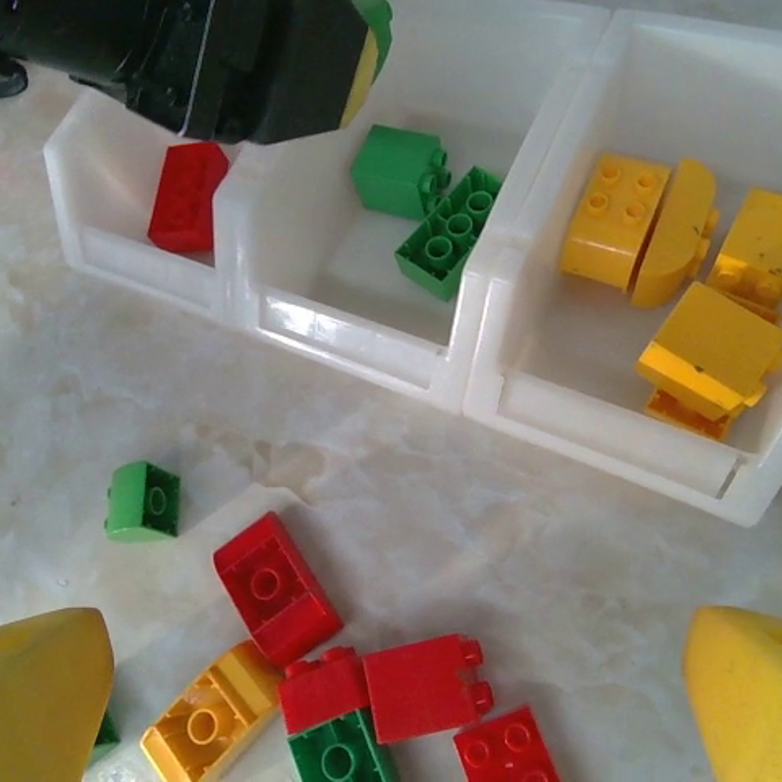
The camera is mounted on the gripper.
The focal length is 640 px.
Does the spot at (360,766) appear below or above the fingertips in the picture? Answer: below
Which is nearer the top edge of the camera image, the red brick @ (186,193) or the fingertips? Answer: the red brick @ (186,193)
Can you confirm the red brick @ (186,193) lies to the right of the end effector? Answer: no
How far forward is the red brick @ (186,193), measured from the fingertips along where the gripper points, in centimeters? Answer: ~31.0 cm
